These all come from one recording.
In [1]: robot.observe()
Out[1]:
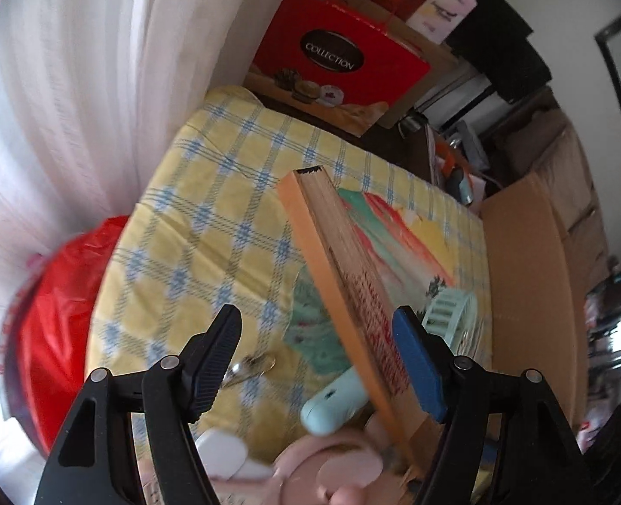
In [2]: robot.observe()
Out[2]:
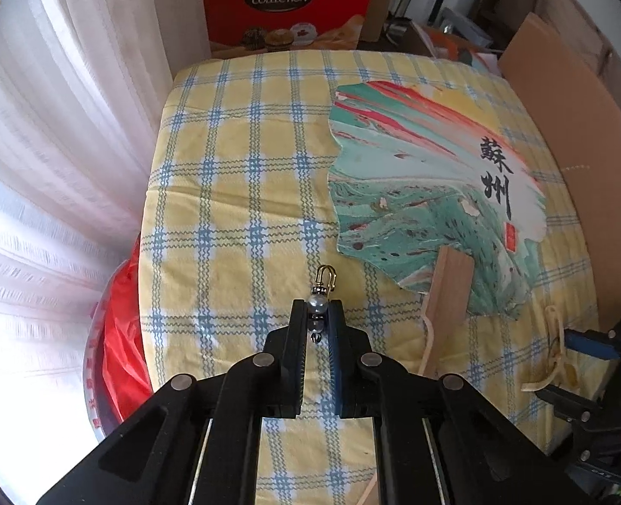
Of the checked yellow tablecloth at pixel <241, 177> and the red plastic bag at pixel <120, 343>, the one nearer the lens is the checked yellow tablecloth.
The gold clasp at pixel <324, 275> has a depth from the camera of 13.6 centimeters.
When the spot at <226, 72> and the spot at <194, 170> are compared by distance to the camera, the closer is the spot at <194, 170>.
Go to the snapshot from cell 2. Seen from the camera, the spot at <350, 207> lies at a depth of 13.9 centimeters.
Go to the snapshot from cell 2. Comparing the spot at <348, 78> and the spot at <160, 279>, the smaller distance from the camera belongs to the spot at <160, 279>.
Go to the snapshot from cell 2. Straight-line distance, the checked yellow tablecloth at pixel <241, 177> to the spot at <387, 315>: 11.4 centimeters.
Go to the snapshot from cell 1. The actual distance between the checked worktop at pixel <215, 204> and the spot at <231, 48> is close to 17.6 centimeters.
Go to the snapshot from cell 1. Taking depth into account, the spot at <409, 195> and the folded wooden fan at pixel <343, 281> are 18.5 centimeters apart.
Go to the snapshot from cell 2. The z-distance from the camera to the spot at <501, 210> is 15.1 centimeters.
